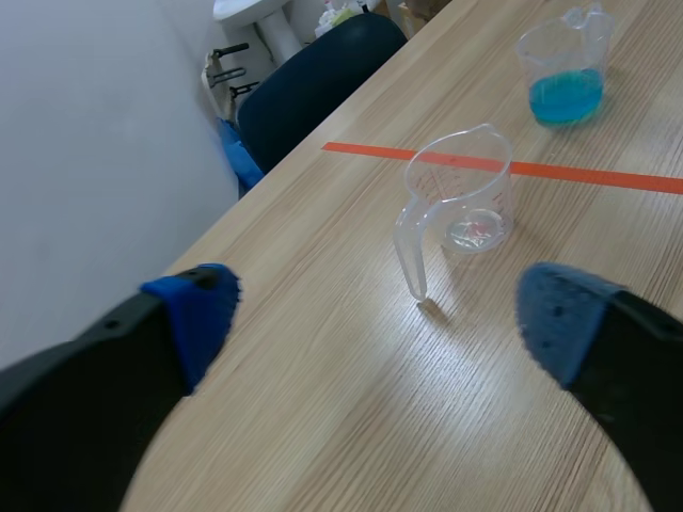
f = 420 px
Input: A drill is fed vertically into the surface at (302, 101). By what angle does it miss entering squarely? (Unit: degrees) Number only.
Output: 65
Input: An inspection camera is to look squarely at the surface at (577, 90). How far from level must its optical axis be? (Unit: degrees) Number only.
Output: 5
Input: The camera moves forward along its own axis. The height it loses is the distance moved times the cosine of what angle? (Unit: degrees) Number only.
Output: 50
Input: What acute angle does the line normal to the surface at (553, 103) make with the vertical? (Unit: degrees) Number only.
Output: 88
